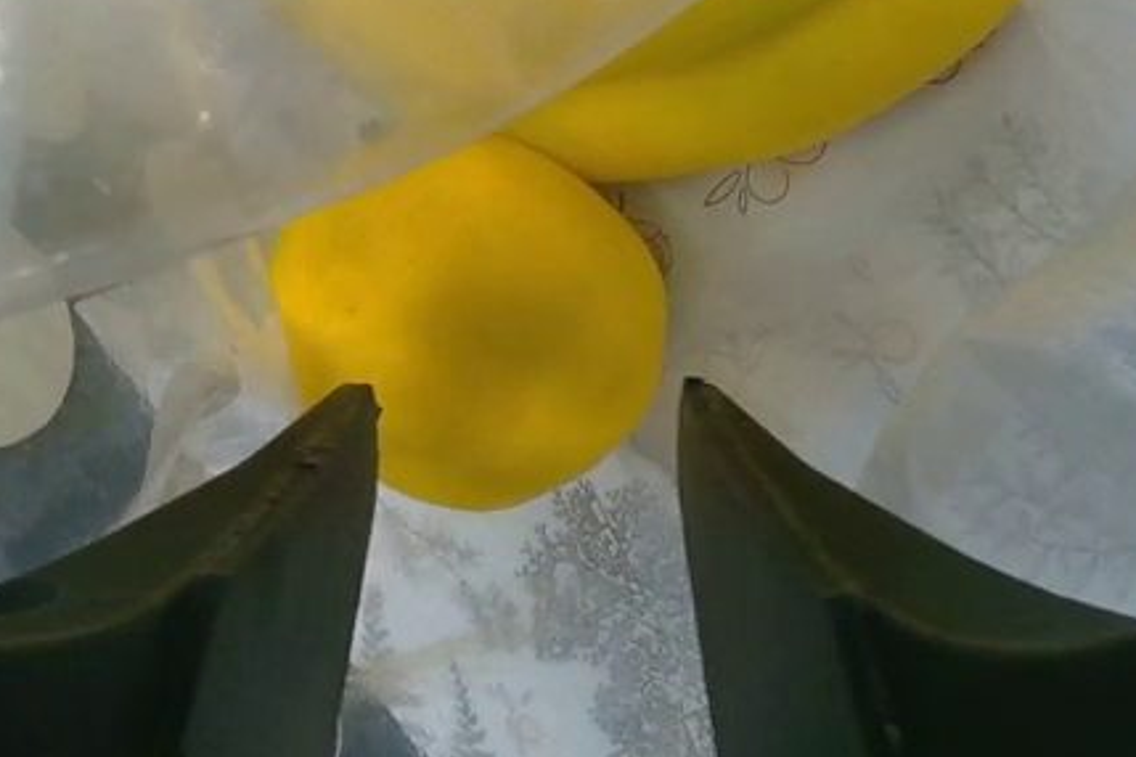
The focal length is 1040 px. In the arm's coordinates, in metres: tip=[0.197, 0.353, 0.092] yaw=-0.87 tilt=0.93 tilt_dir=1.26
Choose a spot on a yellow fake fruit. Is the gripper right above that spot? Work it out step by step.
Yellow fake fruit: at (477, 287)
Where the gripper would land: (609, 375)
Error right in the image ≈ -0.015 m
Error up in the image ≈ 0.015 m
Image right, in the arm's axes = (cos(yaw), sin(yaw)) = (cos(-0.87), sin(-0.87)) = (0.645, -0.764)
Image up, in the arm's axes = (-sin(yaw), cos(yaw)) = (0.764, 0.645)
Move = error right × image right + error up × image up = -0.015 × (0.645, -0.764) + 0.015 × (0.764, 0.645) = (0.002, 0.021) m
New position = tip + move = (0.197, 0.353) + (0.002, 0.021) = (0.199, 0.374) m
Length of the move = √(0.002² + 0.021²) = 0.021 m
Lined up (within 0.02 m)? 0.021 ≥ 0.02, so no
